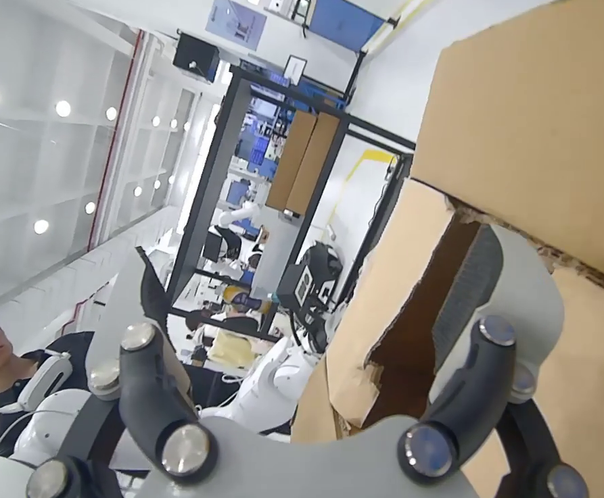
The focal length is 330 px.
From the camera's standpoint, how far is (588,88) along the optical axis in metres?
0.12

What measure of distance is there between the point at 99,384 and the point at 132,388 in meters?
0.01

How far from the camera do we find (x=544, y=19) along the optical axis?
148mm

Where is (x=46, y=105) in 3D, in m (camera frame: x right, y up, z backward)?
(-3.717, 2.028, -4.588)

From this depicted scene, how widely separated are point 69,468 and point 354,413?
0.920 feet

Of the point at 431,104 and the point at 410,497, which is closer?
the point at 410,497

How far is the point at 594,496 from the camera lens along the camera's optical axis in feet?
0.36

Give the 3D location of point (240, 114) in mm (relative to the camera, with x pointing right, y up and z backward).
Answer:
(-201, 411, -1004)

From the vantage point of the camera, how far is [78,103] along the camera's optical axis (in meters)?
5.11

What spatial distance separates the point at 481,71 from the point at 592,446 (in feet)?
0.71

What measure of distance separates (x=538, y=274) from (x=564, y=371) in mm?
91

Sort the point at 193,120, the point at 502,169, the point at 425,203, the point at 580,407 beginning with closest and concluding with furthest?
1. the point at 580,407
2. the point at 502,169
3. the point at 425,203
4. the point at 193,120

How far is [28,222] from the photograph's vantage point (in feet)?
16.16

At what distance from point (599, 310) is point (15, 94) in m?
5.89

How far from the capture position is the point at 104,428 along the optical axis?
0.259ft

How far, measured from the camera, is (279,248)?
1026 millimetres

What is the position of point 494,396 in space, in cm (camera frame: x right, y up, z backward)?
(3.8, -3.0, -6.5)

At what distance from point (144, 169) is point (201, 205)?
6.25 metres

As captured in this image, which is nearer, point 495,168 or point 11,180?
point 495,168

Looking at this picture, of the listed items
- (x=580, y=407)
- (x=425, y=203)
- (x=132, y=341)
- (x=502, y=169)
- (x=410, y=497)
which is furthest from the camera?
(x=425, y=203)

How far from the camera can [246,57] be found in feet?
11.35

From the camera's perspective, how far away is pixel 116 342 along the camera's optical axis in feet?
0.29

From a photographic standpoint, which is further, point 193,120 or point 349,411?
point 193,120
